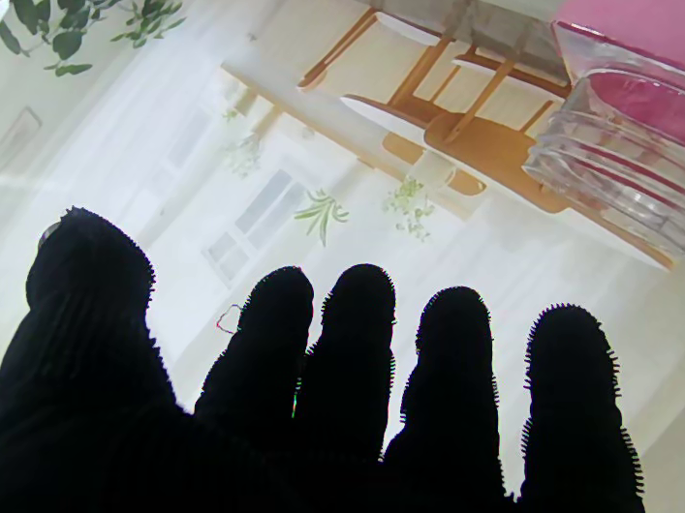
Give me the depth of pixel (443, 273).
19.9 inches

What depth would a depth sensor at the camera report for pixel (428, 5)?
21.4 inches

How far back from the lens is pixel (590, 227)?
18.2 inches

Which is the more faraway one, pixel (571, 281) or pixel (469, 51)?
pixel (469, 51)

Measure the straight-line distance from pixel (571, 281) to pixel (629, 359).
2.9 inches

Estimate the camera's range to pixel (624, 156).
4.7 inches

